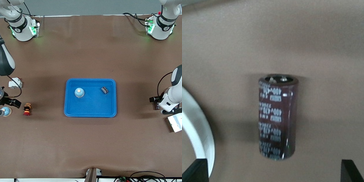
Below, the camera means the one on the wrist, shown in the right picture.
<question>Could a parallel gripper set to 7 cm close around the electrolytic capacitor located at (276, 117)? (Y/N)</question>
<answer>Y</answer>
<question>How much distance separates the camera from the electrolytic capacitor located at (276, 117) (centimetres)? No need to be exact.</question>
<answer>16</answer>
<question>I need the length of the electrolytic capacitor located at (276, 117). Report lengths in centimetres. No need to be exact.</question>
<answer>7</answer>
